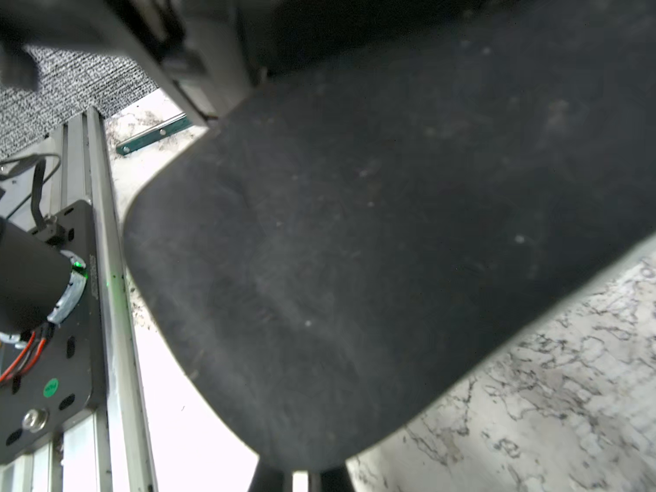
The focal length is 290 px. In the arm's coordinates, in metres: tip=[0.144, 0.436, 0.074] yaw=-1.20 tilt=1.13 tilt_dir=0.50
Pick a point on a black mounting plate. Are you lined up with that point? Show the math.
Black mounting plate: at (72, 363)
Spot straight below the gripper: (334, 442)
Offset right in the picture ≈ -0.169 m
Offset up in the picture ≈ 0.043 m
Picture right, in the arm's axes = (cos(yaw), sin(yaw)) = (cos(-1.20), sin(-1.20)) = (0.362, -0.932)
Picture up, in the arm's axes = (-sin(yaw), cos(yaw)) = (0.932, 0.362)
Move = offset right × picture right + offset up × picture up = -0.169 × (0.362, -0.932) + 0.043 × (0.932, 0.362) = (-0.021, 0.173) m
Goal = tip + move = (0.144, 0.436) + (-0.021, 0.173) = (0.123, 0.609) m
Length of the move = √((-0.021)² + 0.173²) = 0.174 m
Lined up (within 0.02 m)? 0.174 ≥ 0.02, so no
